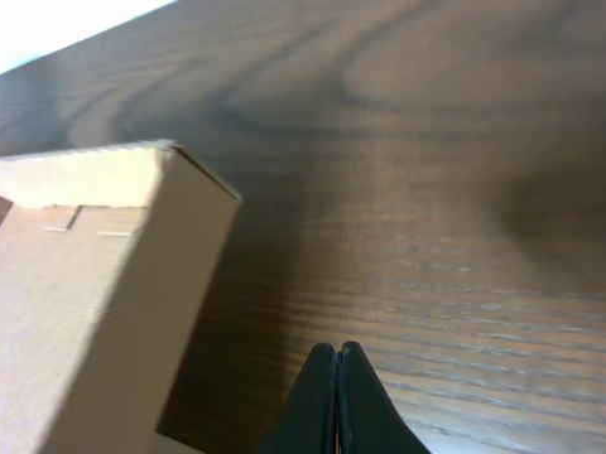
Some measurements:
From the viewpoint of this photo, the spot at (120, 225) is 20.4 cm away.
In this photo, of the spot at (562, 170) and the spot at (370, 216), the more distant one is the spot at (370, 216).
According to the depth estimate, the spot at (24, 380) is 18.7 cm from the camera.
